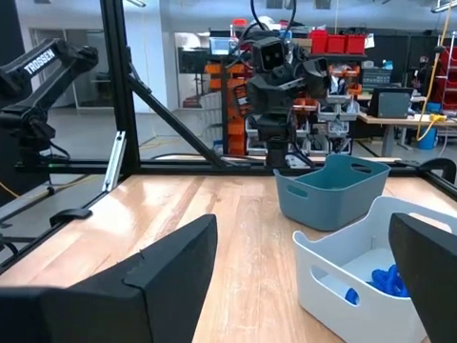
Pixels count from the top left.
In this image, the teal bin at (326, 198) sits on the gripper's right.
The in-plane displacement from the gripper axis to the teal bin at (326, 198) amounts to 72 mm right and 145 mm down.
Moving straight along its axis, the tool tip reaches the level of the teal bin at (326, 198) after 327 mm.
